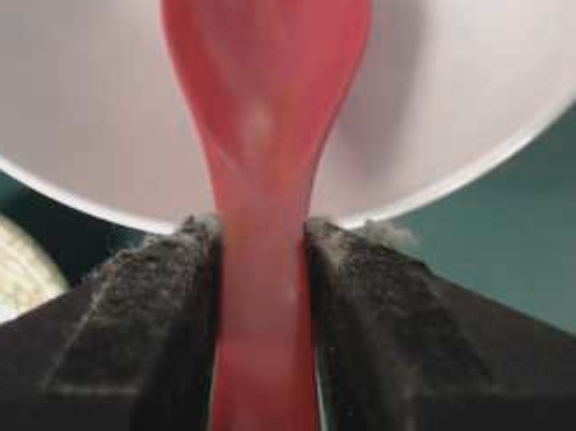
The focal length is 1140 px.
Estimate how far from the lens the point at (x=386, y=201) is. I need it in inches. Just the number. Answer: 7.7
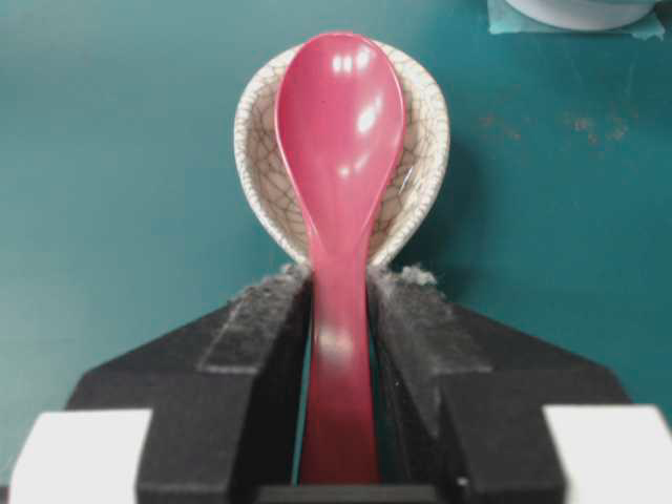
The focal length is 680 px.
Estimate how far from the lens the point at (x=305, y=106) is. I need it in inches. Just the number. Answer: 7.6
